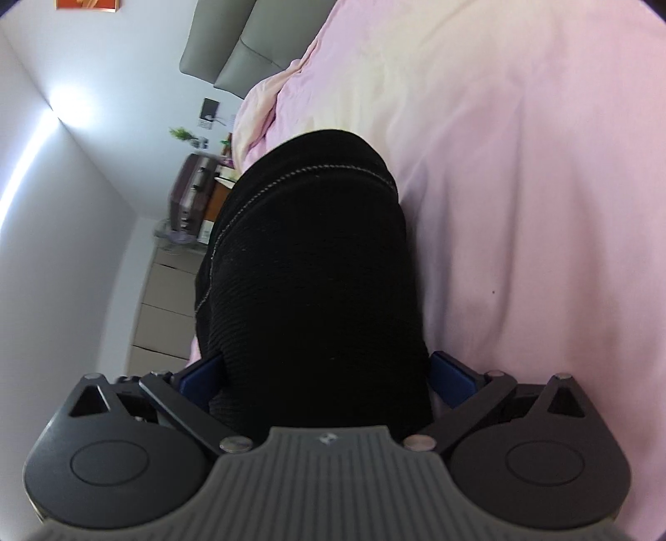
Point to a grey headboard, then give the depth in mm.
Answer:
(233, 46), 870 mm

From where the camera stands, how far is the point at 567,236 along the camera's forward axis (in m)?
0.093

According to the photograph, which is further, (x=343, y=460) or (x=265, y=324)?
(x=265, y=324)

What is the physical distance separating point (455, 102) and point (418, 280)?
11.3cm

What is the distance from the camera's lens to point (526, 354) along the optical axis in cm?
10.4

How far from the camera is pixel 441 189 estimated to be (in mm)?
158

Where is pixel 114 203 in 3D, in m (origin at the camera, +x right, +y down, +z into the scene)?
(-2.076, -0.730, 2.390)

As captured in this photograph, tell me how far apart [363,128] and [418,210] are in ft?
0.438

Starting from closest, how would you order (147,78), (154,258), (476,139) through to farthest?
(476,139) < (147,78) < (154,258)

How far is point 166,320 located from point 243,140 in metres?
2.537

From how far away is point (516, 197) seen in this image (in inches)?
4.54

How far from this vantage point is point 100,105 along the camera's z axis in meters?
1.288

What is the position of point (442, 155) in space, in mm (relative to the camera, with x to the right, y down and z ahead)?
(65, -72, 161)

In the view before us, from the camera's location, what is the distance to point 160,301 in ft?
9.084

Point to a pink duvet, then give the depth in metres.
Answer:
(520, 167), 0.114 metres

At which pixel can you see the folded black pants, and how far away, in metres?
(312, 266), 0.131 metres

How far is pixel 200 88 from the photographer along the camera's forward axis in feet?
4.042

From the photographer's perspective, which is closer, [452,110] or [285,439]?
[285,439]

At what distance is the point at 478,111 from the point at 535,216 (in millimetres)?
73

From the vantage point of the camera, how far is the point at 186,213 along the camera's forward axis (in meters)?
1.763
